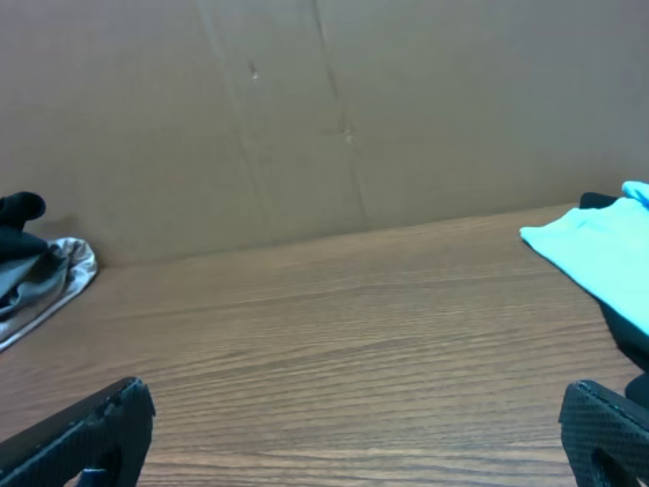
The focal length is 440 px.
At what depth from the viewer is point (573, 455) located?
0.286 ft

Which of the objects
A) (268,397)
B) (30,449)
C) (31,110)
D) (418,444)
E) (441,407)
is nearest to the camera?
(30,449)

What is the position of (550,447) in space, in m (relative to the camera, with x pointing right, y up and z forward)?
(0.146, -0.131, 0.272)

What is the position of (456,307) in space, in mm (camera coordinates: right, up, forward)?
(132, -64, 428)

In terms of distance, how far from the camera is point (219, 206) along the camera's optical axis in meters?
0.68

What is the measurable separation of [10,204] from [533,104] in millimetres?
707

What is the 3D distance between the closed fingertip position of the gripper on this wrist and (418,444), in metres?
0.24

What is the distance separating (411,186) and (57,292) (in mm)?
538

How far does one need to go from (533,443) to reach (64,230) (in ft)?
2.49

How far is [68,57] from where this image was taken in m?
0.62

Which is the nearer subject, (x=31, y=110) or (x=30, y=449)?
(x=30, y=449)

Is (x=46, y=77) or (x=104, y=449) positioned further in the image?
(x=46, y=77)

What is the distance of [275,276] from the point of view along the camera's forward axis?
59.1cm

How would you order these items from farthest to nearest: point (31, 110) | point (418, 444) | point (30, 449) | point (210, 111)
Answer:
point (31, 110) → point (210, 111) → point (418, 444) → point (30, 449)

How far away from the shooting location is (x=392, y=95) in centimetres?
56.8

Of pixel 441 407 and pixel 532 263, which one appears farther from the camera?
pixel 532 263

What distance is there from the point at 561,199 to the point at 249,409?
1.602 ft

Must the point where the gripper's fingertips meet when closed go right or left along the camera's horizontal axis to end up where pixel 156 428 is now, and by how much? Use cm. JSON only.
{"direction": "left", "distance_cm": 15.0}

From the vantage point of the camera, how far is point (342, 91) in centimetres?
57.8

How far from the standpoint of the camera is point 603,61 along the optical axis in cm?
50.4

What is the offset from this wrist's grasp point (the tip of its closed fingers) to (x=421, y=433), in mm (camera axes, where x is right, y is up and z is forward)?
(63, -101, 214)

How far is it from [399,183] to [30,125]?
552 millimetres

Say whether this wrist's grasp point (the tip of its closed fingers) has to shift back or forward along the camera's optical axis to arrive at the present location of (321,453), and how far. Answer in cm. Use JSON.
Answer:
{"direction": "forward", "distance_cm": 22.2}

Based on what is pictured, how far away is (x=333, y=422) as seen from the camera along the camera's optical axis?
339 millimetres

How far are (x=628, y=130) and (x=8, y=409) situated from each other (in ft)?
2.55

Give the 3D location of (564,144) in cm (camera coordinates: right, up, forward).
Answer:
(31.6, 13.1, 55.3)

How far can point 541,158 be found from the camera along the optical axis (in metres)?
0.57
